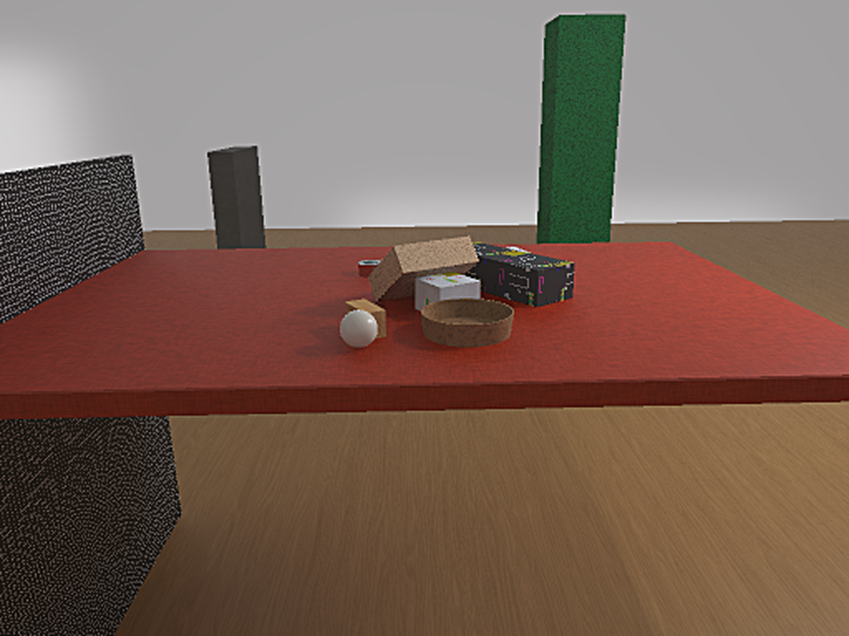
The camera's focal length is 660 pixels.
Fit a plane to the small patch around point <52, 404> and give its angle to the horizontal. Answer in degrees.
90
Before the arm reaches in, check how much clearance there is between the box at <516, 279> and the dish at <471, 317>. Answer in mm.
89
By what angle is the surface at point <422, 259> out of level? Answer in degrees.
54
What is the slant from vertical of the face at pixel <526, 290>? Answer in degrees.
0
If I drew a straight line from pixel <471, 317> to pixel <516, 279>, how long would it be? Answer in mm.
111
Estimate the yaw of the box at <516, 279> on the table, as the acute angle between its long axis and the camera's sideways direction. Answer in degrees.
52
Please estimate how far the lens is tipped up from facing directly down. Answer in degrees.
73
